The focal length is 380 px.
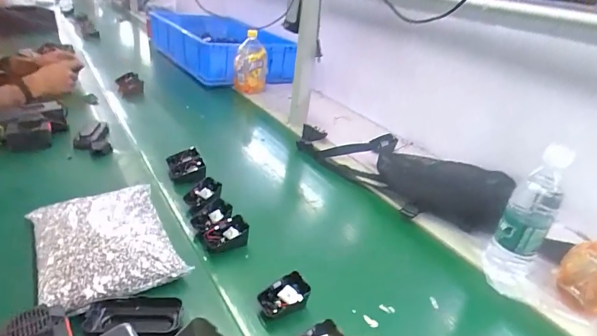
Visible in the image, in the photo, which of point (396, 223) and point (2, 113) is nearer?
point (396, 223)

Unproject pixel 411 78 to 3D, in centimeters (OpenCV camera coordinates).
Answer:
(35.9, -28.2, 122.0)

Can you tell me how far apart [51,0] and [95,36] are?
502 mm

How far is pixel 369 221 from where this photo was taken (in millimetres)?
805

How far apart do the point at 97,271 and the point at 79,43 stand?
212.6 cm

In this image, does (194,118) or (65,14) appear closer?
(194,118)

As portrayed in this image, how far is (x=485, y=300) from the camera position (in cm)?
60.4

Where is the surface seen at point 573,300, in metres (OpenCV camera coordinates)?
(0.417, 0.201, 0.584)

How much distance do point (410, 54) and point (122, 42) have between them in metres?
1.56

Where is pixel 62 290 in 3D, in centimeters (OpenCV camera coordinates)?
(-28.7, 14.9, 46.9)

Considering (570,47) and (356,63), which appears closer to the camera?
(570,47)

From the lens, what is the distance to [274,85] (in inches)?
55.91

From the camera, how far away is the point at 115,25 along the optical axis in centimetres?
200.3

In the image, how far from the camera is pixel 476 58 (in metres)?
1.08

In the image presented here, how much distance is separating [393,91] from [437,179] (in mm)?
505

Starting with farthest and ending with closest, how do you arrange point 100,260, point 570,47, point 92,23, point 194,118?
point 92,23 > point 194,118 > point 570,47 > point 100,260

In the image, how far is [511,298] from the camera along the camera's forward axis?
58.0 centimetres

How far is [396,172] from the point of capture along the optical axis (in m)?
0.83

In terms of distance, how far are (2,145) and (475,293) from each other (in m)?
0.97

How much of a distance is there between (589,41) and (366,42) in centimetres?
54.9

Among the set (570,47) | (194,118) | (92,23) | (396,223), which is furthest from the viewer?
(92,23)

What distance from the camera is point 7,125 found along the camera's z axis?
823mm

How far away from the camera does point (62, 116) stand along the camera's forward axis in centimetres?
88.2
